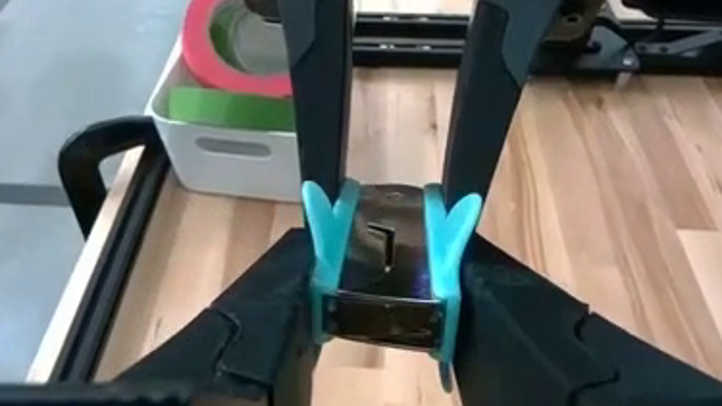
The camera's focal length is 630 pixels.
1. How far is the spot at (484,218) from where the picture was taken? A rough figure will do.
52 centimetres
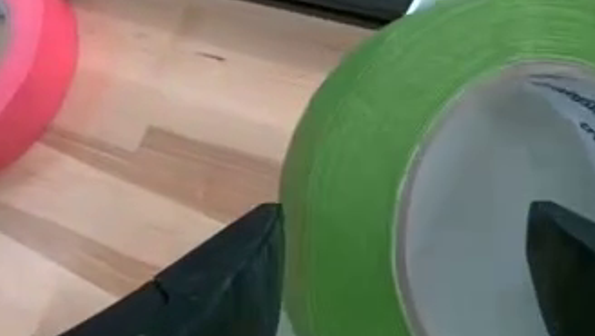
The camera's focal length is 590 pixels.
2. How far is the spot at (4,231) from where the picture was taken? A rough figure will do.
29 centimetres
